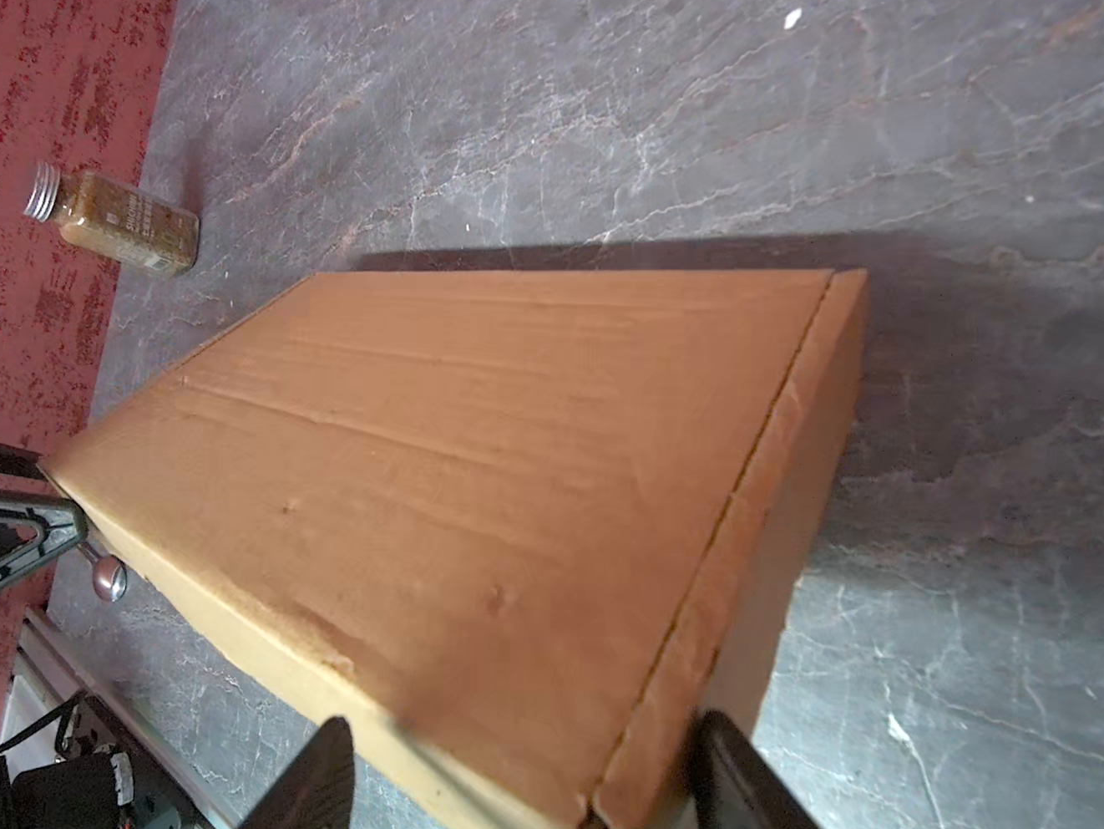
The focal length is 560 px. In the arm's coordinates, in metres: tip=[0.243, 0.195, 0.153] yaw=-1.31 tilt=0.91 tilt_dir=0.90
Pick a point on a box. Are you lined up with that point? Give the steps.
Box: at (465, 493)
Spot straight below the gripper: (507, 749)
Offset right in the picture ≈ -0.033 m
Offset up in the picture ≈ 0.045 m
Picture right, in the arm's axes = (cos(yaw), sin(yaw)) = (cos(-1.31), sin(-1.31)) = (0.258, -0.966)
Picture up, in the arm's axes = (-sin(yaw), cos(yaw)) = (0.966, 0.258)
Move = offset right × picture right + offset up × picture up = -0.033 × (0.258, -0.966) + 0.045 × (0.966, 0.258) = (0.035, 0.043) m
Goal = tip + move = (0.243, 0.195) + (0.035, 0.043) = (0.278, 0.238) m
Length of the move = √(0.035² + 0.043²) = 0.055 m
Lined up (within 0.02 m)? 0.055 ≥ 0.02, so no
